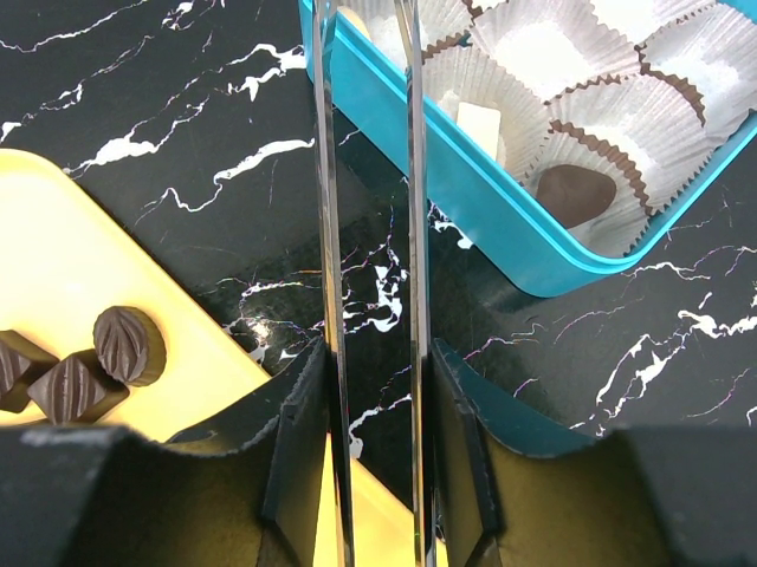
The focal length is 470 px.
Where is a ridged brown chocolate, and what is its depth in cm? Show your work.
Location: (130, 345)
Opposite edges: (116, 306), (143, 385)
Size in the image = sqrt((143 - 116)^2 + (385 - 306)^2) = 83 px
True size ≈ 3.4 cm
Distance from the camera = focal length * true size / size in the image = 470 * 3.4 / 83 = 19.3 cm
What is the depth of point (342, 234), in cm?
22.2
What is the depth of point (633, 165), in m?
0.203
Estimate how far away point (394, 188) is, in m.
0.229
